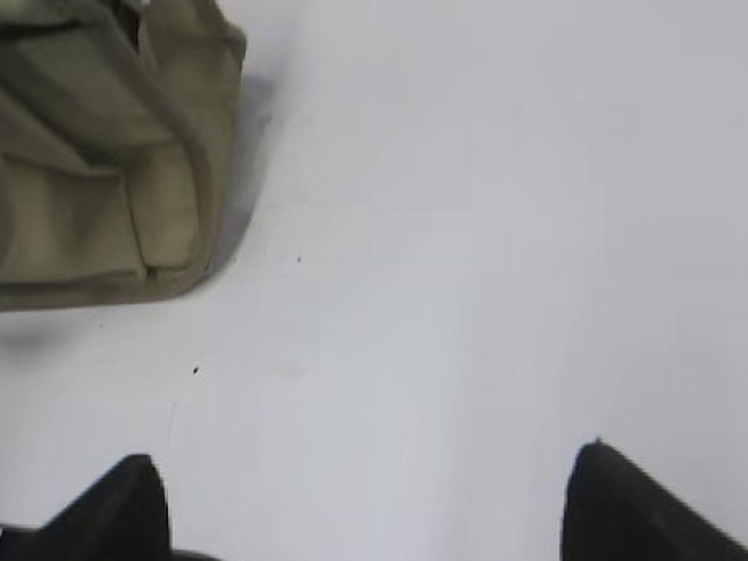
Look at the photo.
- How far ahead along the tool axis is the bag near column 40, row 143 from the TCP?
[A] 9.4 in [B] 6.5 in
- [A] 9.4 in
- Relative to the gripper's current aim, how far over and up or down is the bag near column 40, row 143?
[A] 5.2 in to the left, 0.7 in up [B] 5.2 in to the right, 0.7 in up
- [A] 5.2 in to the left, 0.7 in up
